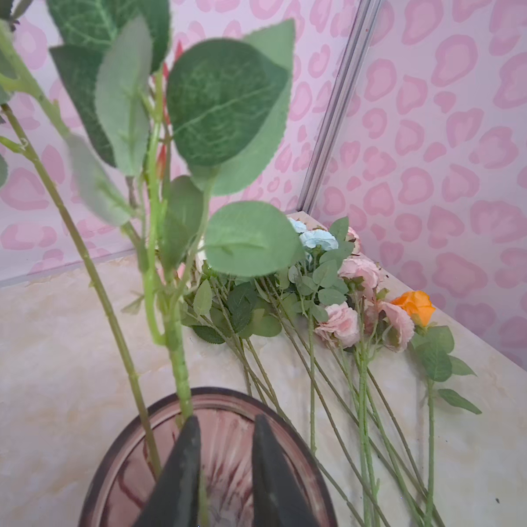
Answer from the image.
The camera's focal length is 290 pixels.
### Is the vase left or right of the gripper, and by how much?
right: 3 millimeters

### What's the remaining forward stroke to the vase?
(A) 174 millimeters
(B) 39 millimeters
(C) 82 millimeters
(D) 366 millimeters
B

